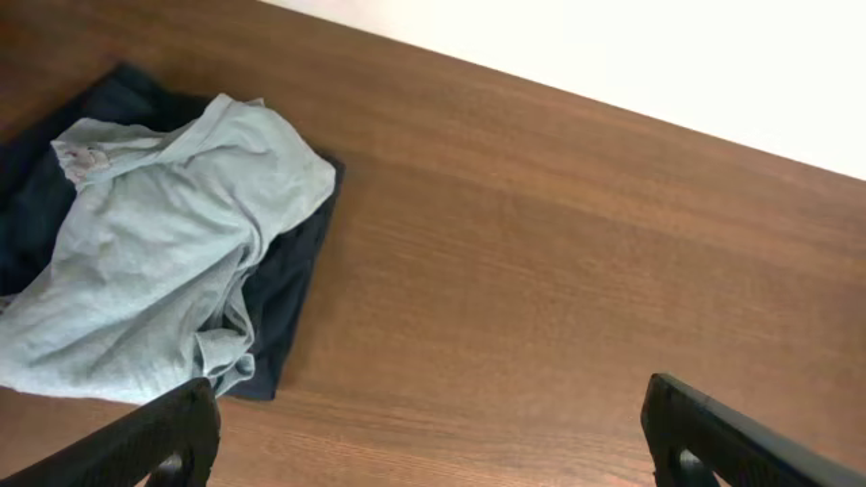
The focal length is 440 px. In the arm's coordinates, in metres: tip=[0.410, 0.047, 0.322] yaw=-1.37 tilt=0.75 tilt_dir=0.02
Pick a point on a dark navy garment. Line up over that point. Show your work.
Dark navy garment: at (125, 100)
Spot straight below the gripper: (372, 377)
Error right in the picture ≈ -0.230 m
Error up in the picture ≈ 0.230 m
Picture right, in the arm's axes = (cos(yaw), sin(yaw)) = (cos(-1.37), sin(-1.37)) = (0.199, -0.980)
Picture up, in the arm's axes = (-sin(yaw), cos(yaw)) = (0.980, 0.199)
Move = error right · picture right + error up · picture up = -0.230 · (0.199, -0.980) + 0.230 · (0.980, 0.199) = (0.180, 0.271) m
New position = tip + move = (0.410, 0.047) + (0.180, 0.271) = (0.590, 0.318) m
Distance to move = √(0.180² + 0.271²) = 0.325 m
Lined up before moving (within 0.02 m)? 0.325 ≥ 0.02, so no
